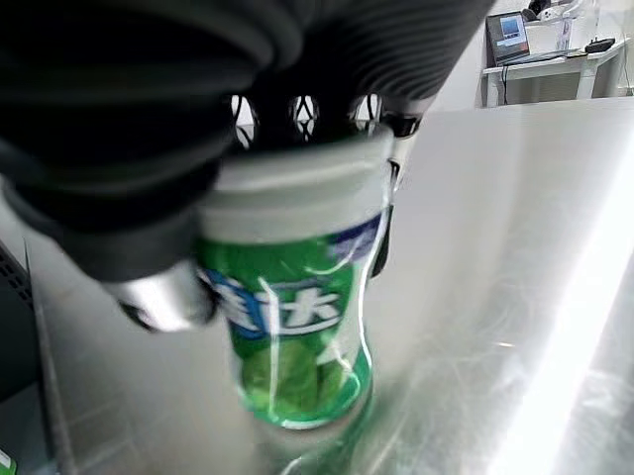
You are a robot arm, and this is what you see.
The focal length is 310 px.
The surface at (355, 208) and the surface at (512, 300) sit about 150 mm from each other.
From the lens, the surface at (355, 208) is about 80 mm away.
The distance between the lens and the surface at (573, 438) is 121 mm.
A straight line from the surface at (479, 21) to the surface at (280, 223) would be 59 mm long.
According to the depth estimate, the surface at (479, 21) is 64 mm from the camera.
